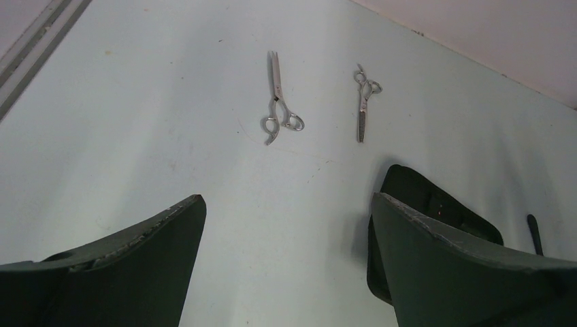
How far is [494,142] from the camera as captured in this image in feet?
1.941

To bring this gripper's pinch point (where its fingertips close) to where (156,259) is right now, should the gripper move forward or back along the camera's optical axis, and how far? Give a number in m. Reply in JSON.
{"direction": "back", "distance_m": 0.053}

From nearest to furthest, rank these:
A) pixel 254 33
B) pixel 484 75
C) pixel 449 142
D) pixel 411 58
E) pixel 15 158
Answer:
pixel 15 158
pixel 254 33
pixel 449 142
pixel 411 58
pixel 484 75

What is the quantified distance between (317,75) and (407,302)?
1.402 ft

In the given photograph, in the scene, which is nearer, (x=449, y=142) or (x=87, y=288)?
(x=87, y=288)

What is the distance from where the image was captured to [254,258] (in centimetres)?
33.3

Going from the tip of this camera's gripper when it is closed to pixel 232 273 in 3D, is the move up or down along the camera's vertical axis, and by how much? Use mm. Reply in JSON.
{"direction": "down", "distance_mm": 100}

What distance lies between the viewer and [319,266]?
357 mm

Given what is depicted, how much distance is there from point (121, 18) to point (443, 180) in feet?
1.805

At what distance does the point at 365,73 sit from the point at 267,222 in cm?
33.5

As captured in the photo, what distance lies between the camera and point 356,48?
0.552m

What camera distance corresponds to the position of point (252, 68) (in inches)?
17.44

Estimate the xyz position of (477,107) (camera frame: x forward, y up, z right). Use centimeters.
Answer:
(62.2, 12.1, 40.0)

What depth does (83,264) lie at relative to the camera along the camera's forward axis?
0.209 feet

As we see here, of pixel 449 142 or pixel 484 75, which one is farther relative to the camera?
pixel 484 75

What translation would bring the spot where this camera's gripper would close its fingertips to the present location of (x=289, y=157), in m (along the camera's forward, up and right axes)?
(0.254, 0.028, 0.000)

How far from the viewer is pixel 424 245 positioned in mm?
91

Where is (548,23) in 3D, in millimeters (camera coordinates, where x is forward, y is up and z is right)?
(613, 296, 545)

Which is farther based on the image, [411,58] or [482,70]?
[482,70]

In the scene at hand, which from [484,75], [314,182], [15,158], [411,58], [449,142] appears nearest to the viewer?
[15,158]

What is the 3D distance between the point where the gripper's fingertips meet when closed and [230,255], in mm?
205

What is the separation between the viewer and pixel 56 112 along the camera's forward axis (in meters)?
0.319

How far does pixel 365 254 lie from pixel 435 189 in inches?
6.40

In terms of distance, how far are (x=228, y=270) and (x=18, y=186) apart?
0.221m

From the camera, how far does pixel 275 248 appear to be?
34.6cm

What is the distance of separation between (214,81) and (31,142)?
21.6cm

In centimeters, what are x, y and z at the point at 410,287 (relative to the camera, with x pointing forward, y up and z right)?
(10.2, -4.3, 4.2)
